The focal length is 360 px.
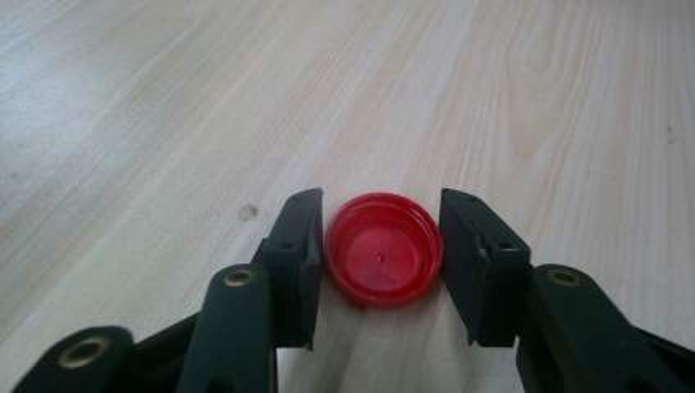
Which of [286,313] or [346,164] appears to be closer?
[286,313]

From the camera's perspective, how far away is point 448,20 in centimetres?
17.8

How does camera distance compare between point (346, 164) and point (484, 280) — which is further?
point (346, 164)

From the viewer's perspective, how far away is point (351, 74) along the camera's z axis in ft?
0.51

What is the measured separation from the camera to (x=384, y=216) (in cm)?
9.9

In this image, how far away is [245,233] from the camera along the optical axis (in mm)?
117

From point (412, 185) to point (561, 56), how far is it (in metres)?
0.11

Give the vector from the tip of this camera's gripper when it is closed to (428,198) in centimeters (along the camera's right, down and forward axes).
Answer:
(1.9, -0.7, 1.2)

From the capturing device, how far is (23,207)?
4.72 inches

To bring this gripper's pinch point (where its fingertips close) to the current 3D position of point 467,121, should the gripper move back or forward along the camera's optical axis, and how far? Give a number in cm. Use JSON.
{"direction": "forward", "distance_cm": 3.1}

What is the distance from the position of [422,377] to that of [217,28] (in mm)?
171

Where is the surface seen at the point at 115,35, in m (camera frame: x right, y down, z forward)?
(-0.109, -0.076, 0.166)

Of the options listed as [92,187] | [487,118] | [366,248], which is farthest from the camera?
[487,118]

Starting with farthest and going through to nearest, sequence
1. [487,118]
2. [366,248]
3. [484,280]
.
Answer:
1. [487,118]
2. [366,248]
3. [484,280]

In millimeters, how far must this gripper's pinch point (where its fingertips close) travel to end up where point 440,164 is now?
37

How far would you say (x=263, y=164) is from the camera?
13.1cm

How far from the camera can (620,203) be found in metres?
0.13

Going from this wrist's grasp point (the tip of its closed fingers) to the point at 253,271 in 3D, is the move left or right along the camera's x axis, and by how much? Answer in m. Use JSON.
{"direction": "left", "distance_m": 0.028}

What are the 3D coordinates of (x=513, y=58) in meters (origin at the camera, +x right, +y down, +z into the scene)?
(0.077, -0.065, 0.165)

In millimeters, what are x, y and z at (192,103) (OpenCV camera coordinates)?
(-64, -38, 145)

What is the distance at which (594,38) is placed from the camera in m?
0.17

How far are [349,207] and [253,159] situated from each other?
0.173 feet

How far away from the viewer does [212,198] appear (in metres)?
0.12

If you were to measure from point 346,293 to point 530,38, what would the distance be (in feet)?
0.52

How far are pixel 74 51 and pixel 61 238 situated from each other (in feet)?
0.32

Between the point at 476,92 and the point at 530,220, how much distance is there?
62 mm

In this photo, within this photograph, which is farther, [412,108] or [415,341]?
[412,108]
